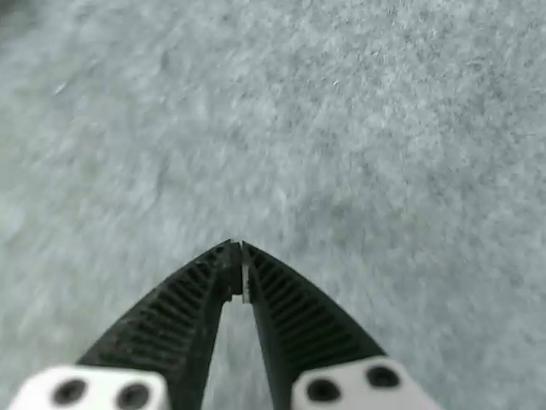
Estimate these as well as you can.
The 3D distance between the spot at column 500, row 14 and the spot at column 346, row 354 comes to 0.172 m.
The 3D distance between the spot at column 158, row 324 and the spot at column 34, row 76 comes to 0.117 m.
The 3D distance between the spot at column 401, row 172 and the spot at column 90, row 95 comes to 0.139 m.
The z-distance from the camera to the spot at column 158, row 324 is 0.092 m.
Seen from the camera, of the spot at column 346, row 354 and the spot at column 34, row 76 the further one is the spot at column 34, row 76.
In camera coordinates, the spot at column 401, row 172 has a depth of 0.182 m.
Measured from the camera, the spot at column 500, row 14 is 0.174 m away.
